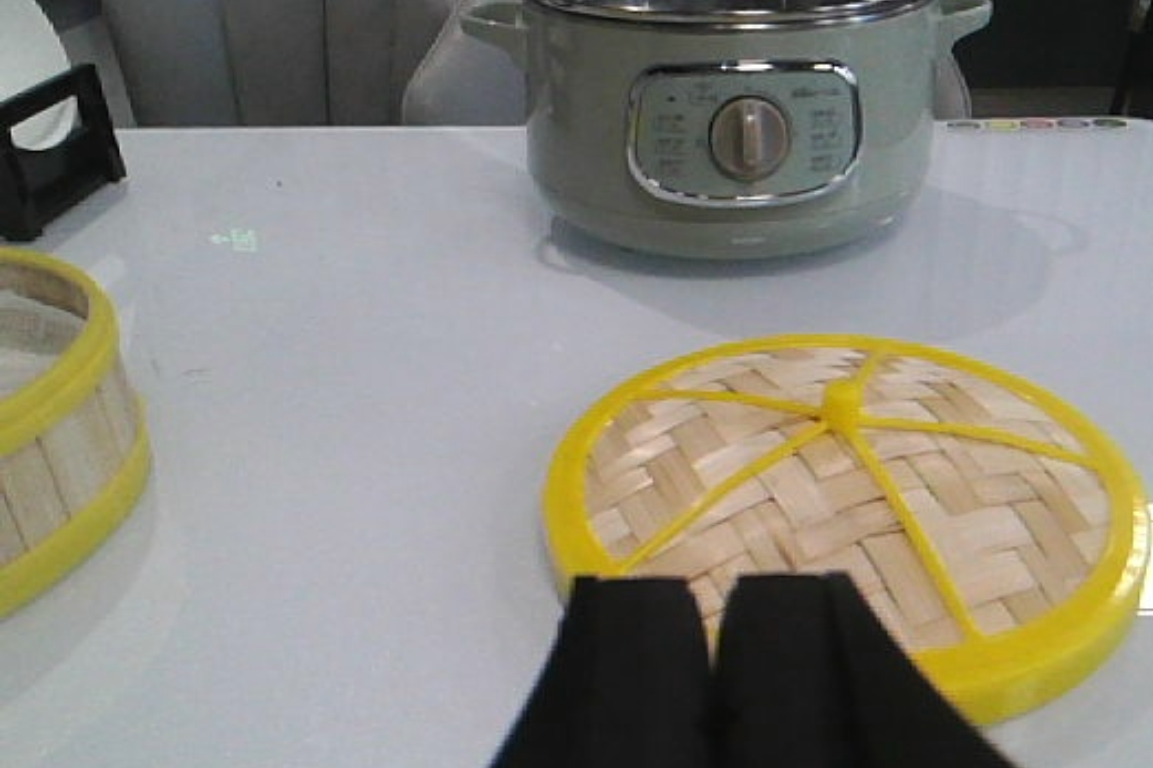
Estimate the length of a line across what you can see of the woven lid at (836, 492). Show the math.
True span ~ 21.6 cm
Endpoints: (590, 407), (1138, 597)
Span in pixels = sqrt((1138 - 590)**2 + (597 - 407)**2) = 580 px
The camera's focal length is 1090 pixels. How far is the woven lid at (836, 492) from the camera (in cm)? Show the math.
Depth = focal length * true span / span in pixels = 1090 * 21.6 / 580 = 40.6 cm
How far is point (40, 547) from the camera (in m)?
0.377
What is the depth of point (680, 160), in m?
0.557
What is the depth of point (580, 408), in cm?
48.5
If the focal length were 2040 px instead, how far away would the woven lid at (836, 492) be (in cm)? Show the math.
Depth = focal length * true span / span in pixels = 2040 * 21.6 / 580 = 76.0 cm
